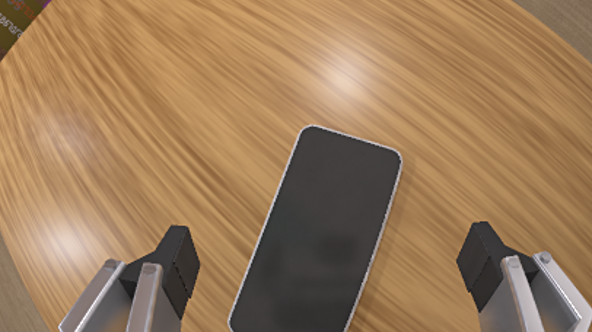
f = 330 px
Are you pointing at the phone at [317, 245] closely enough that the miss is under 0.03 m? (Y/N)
N.
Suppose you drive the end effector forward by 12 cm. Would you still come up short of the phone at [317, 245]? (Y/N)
N.
